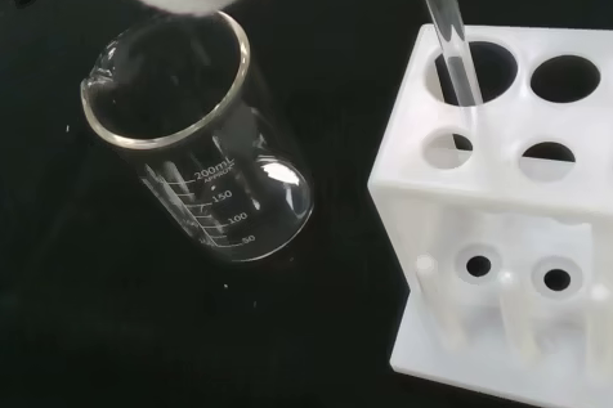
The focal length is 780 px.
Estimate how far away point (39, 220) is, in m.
0.405
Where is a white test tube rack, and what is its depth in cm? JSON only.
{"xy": [572, 209], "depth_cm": 22.8}
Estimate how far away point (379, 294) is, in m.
0.327
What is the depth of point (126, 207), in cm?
39.3
